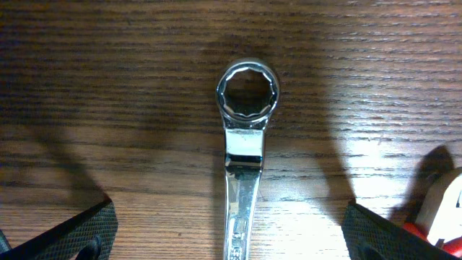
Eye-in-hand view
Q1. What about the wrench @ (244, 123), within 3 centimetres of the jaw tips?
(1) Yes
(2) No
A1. 2

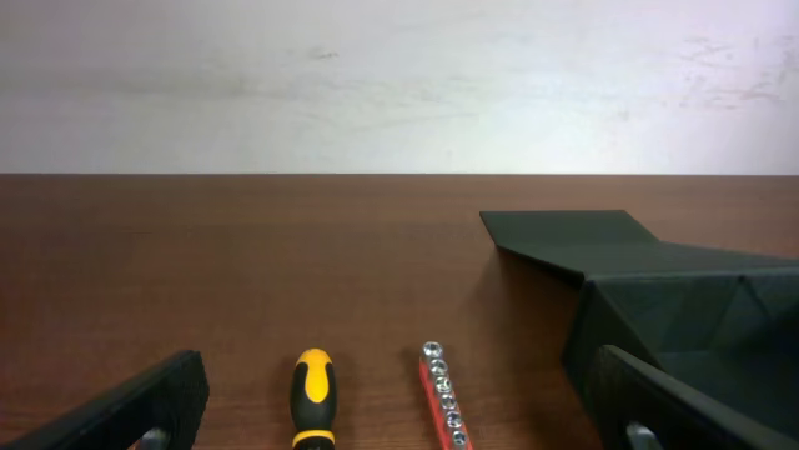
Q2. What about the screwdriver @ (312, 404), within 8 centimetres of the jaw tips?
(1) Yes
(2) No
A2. 2

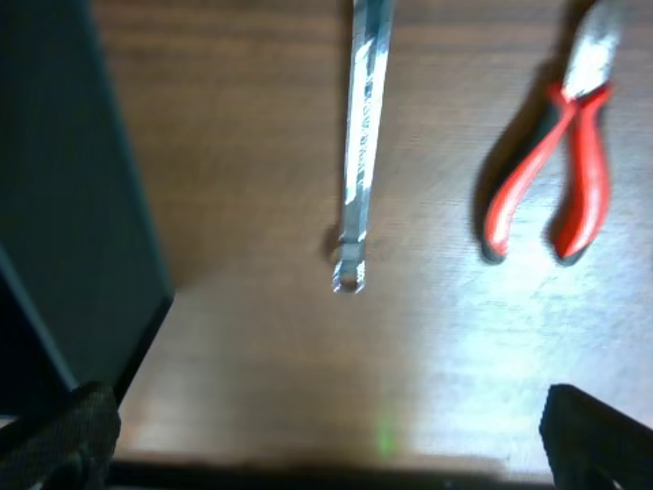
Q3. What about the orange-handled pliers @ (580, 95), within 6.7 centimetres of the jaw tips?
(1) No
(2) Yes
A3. 1

